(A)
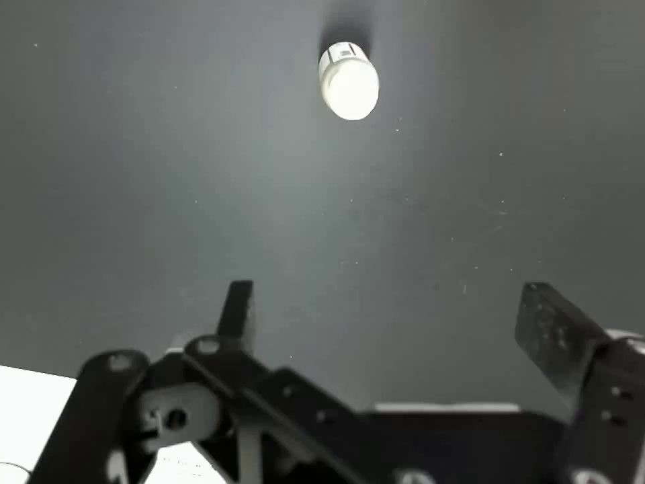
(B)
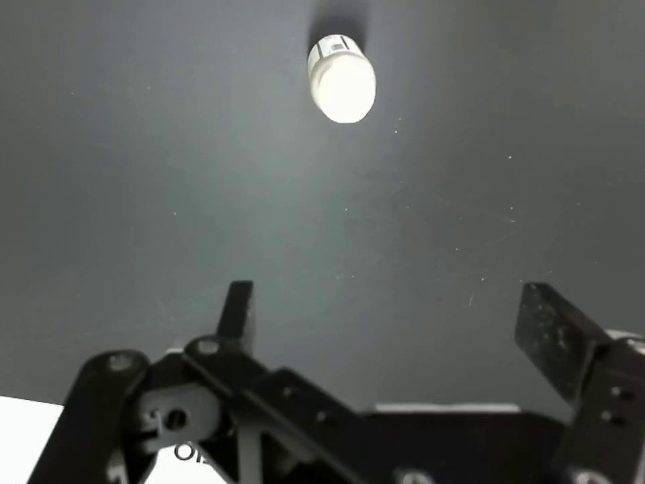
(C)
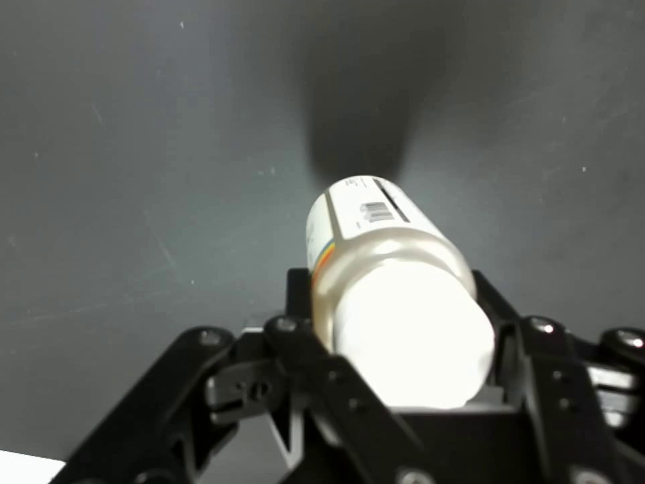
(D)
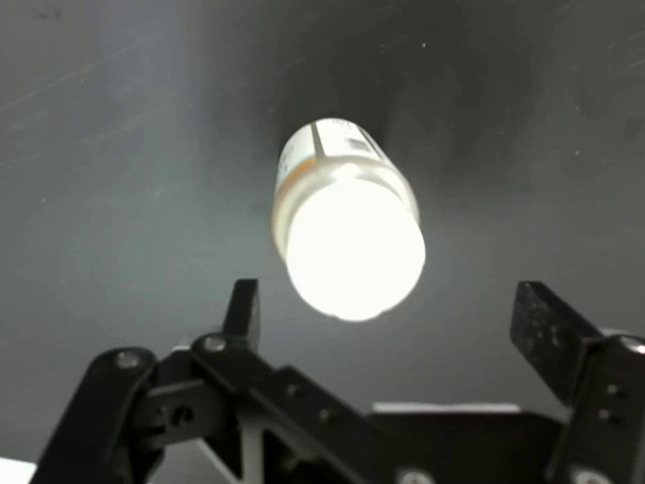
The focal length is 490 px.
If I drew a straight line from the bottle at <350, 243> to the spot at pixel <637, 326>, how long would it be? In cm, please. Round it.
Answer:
~23cm
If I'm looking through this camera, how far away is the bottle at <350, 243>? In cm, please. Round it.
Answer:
Looks like 14cm.
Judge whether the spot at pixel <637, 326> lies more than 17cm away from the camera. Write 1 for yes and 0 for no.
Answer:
1
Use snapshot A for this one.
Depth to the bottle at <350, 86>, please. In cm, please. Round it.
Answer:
41cm.
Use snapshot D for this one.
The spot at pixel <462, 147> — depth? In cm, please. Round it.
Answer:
I'd estimate 24cm.
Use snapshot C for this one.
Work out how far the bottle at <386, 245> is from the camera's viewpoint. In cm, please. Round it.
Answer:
About 15cm from the camera.
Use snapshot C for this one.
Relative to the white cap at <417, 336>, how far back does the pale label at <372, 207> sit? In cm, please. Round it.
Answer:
4cm behind.
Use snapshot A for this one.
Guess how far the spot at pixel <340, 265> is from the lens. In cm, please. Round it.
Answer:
Maybe 63cm.
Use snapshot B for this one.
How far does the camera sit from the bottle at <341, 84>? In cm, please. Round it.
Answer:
It's 35cm away.
